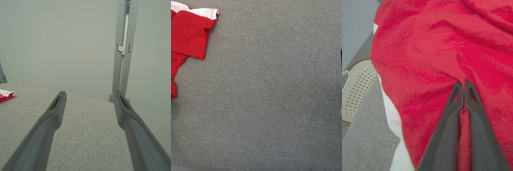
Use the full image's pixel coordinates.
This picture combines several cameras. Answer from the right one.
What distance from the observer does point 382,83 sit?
14.7 cm

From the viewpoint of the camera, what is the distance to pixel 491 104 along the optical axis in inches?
3.73

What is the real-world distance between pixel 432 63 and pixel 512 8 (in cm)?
9.4

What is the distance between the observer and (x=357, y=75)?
1.902 ft

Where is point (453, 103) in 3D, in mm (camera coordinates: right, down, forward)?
(16, 11, 82)

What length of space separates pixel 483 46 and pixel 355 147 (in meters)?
0.18

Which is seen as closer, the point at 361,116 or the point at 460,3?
the point at 460,3

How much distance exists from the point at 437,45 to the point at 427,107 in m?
0.07

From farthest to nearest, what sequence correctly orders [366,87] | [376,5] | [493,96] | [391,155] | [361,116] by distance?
[376,5] > [366,87] > [361,116] > [391,155] > [493,96]

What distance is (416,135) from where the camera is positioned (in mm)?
114

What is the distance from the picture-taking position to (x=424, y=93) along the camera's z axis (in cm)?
11.9

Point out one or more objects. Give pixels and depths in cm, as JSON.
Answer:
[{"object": "pale basket", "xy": [353, 93], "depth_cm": 58.2}]

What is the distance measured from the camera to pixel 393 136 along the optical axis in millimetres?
142

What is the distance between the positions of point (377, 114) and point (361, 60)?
45.8 cm

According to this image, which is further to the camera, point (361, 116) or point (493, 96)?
point (361, 116)

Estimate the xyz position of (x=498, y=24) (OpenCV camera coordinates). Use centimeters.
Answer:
(6.6, -5.9, 11.0)

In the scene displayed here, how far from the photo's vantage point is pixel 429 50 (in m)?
0.14

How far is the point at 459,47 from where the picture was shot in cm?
13.0
